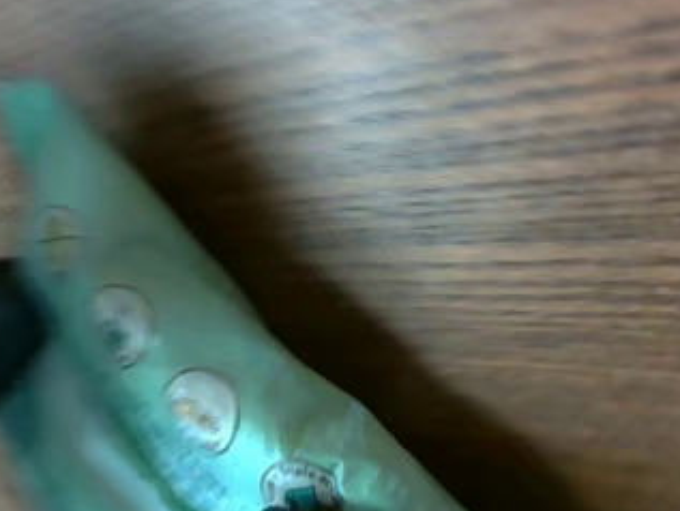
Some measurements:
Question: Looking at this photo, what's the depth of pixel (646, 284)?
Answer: 3.4 inches

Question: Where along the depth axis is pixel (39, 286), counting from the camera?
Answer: 4.5 inches

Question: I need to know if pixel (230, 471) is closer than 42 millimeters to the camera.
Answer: No

